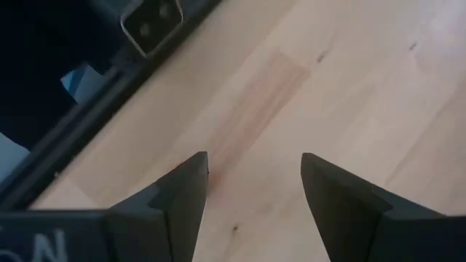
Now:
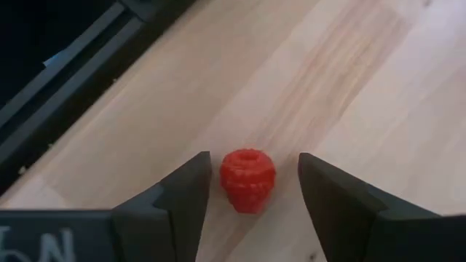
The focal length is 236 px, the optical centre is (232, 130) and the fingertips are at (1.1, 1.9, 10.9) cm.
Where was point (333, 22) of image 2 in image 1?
[255, 74]
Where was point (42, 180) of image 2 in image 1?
[69, 181]
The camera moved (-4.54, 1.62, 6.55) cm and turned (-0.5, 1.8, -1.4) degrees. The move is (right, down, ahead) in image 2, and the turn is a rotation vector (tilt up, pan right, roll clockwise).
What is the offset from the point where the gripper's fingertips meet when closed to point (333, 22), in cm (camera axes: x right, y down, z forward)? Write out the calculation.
Same point in image 1: (255, 74)
Lens distortion: small
Without the rotation = (255, 74) rotated by (0.5, -1.8, 1.4) degrees = (249, 72)
Parallax in x = 249 - 333 = -84 px
Pixels from centre = 249 - 232 = 17 px
Depth = (focal length × move right - pixels from centre × move ahead) / parallax = (236 × (-4.54) - 17 × 6.55) / (-84) = (-1071.44 - 111.35) / (-84) = -1182.79 / (-84) = 14.1 cm
Right of the camera = (x - centre x) × depth / focal length = (333 - 232) × 14.1 / 236 = 6.0 cm
Down from the camera = (y - centre y) × depth / focal length = (22 - 130) × 14.1 / 236 = -6.5 cm
From the fingertips = (right, down, depth) - fingertips = (6.0, -6.5, 14.1) - (1.1, 1.9, 10.9) = (4.9, -8.4, 3.2) cm
Between the fingers? no
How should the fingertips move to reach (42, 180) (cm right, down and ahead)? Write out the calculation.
Same point in image 1: (69, 181)
Lens distortion: too large to triangulate
Estimated depth ≈ 10.9 cm
Right of the camera ≈ -8.9 cm
Down from the camera ≈ 2.4 cm
From the fingertips = (right, down, depth) - fingertips = (-8.9, 2.4, 10.9) - (1.1, 1.9, 10.9) = (-10.0, 0.5, 0.0) cm
Between the fingers? no
